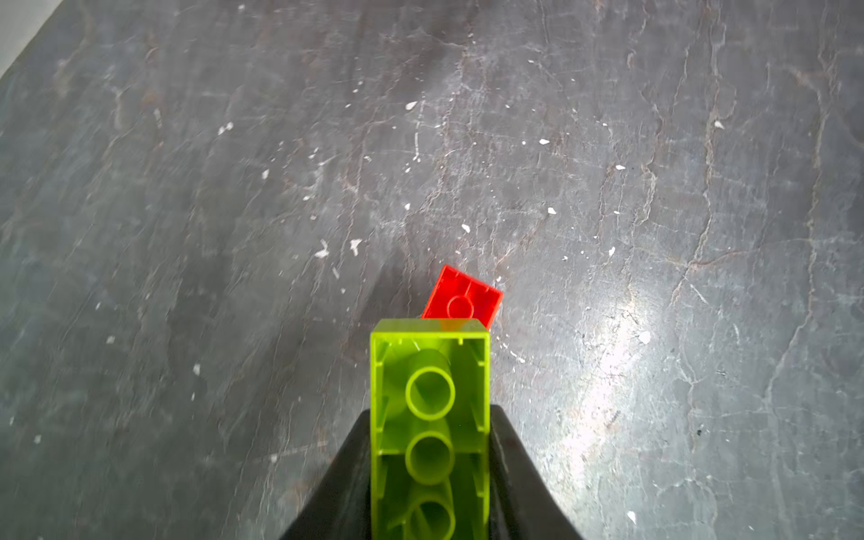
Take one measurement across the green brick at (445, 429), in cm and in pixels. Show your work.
Actual size ≈ 2.9 cm
Edges: (371, 429), (488, 429)
Size in the image = 488 − 371 = 117 px
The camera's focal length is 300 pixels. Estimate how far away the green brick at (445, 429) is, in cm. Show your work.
Depth = focal length × actual size / size in the image = 300 × 2.9 / 117 = 7.4 cm
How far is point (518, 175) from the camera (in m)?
0.220
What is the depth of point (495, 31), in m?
0.244
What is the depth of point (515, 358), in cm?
19.7
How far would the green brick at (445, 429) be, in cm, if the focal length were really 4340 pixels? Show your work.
Depth = focal length × actual size / size in the image = 4340 × 2.9 / 117 = 107.6 cm
